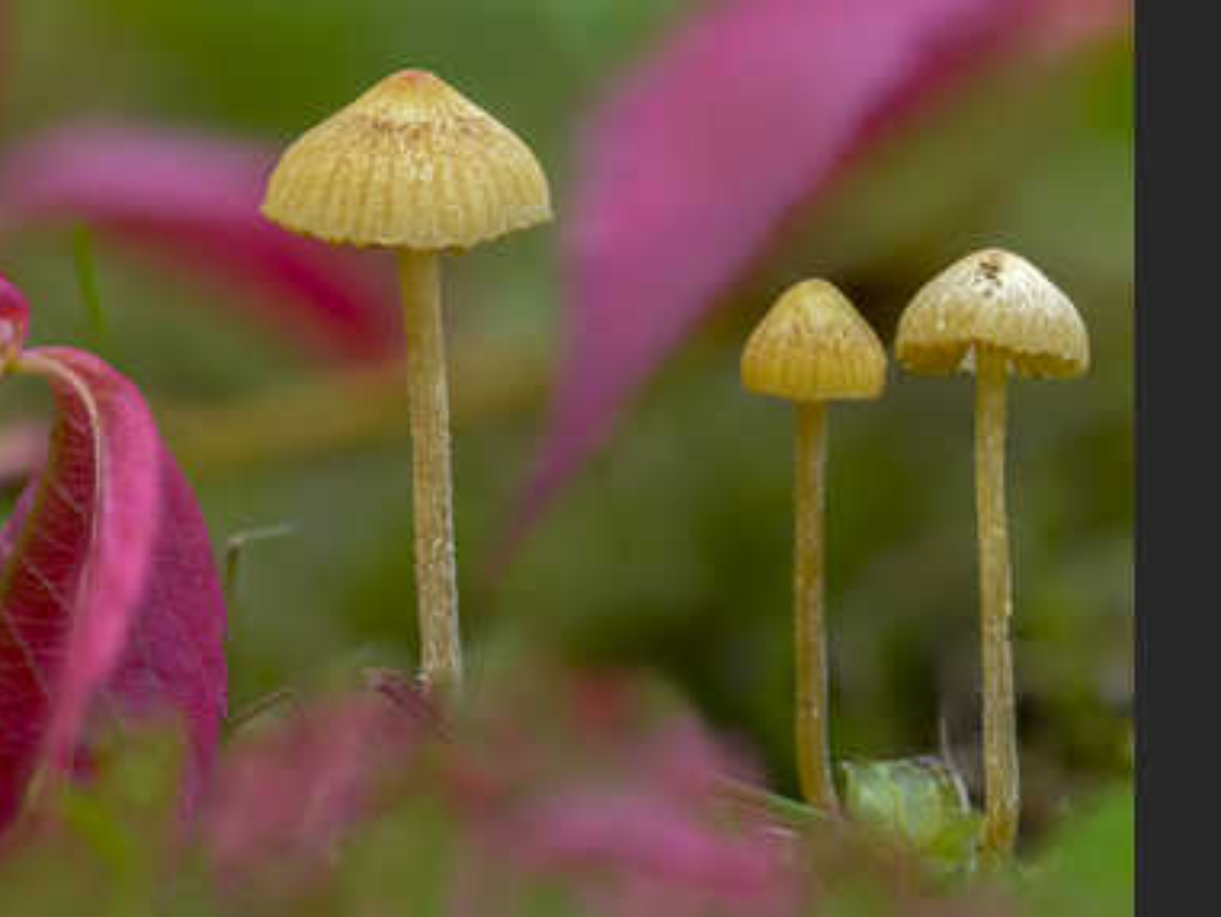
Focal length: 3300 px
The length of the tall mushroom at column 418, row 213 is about forty-six millimetres.
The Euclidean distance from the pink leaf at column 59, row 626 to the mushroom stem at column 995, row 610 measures seventy-five millimetres.
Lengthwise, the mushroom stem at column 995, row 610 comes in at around forty-one millimetres.
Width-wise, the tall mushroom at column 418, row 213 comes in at twenty millimetres.
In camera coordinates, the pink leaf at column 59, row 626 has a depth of two hundred fifty-three millimetres.
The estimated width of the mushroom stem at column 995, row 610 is two millimetres.
